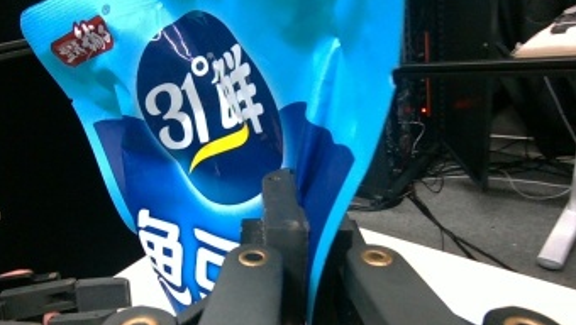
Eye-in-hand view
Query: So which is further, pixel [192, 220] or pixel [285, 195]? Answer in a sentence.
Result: Pixel [192, 220] lies farther out.
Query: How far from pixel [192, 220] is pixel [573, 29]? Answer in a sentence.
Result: I'd say 1336 millimeters.
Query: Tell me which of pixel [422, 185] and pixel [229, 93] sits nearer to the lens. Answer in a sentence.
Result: Pixel [229, 93] is in front.
